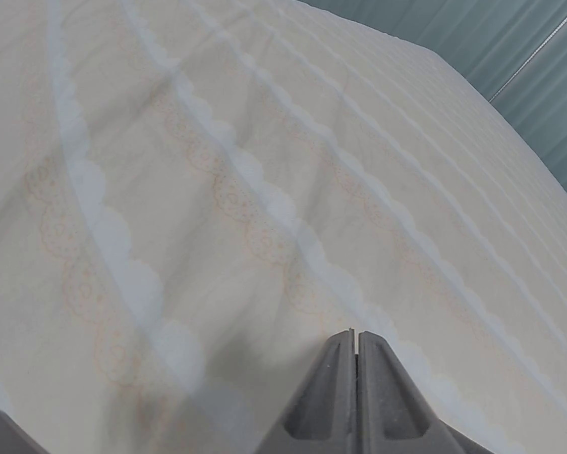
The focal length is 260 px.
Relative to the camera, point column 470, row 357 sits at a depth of 0.129 meters.
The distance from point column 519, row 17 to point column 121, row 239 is 1.580 meters.
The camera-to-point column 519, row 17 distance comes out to 0.654 meters.
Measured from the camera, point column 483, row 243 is 0.197 meters away.
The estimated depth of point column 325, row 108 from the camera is 0.216 meters.
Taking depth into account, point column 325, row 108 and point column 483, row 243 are 0.193 meters apart.
